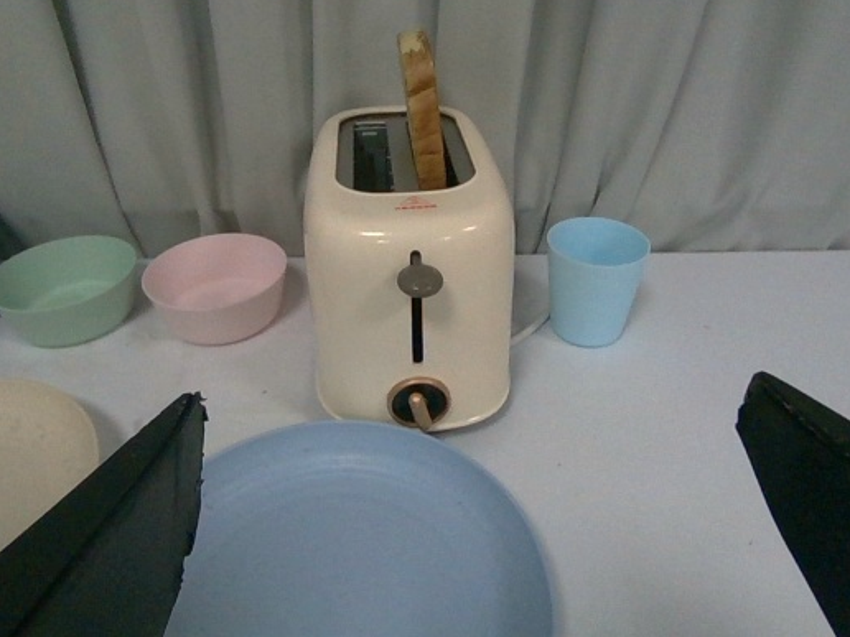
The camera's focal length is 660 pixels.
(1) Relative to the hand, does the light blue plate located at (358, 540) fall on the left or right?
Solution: left
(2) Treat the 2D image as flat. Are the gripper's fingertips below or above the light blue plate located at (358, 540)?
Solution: above
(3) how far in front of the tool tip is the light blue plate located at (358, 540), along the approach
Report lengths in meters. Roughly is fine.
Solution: 0.16
